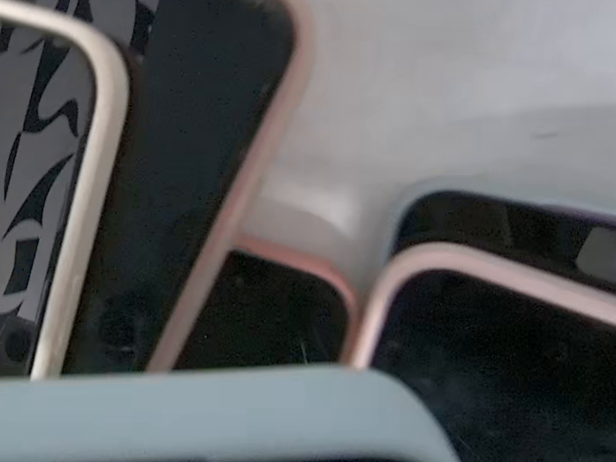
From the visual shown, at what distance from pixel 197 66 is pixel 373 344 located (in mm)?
71

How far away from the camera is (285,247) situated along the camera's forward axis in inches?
6.00

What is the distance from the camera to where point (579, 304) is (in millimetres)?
136

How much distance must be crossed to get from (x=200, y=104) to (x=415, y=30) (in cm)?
5.2

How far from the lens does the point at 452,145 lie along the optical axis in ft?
0.497

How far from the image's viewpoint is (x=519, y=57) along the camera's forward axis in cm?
14.7

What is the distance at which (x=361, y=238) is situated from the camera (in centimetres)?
15.7

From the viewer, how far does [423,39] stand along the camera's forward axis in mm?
144

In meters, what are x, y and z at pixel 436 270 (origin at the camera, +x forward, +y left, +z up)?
(0.142, -0.025, -0.007)

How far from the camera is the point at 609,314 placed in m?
0.135

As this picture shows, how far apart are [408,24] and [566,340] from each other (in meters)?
0.069

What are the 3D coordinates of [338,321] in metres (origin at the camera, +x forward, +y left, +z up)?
(0.154, -0.005, -0.020)

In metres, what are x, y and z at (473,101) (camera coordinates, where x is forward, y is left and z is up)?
(0.149, -0.035, 0.028)

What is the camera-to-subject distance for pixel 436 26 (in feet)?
0.472

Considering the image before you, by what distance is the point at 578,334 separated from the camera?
0.454ft
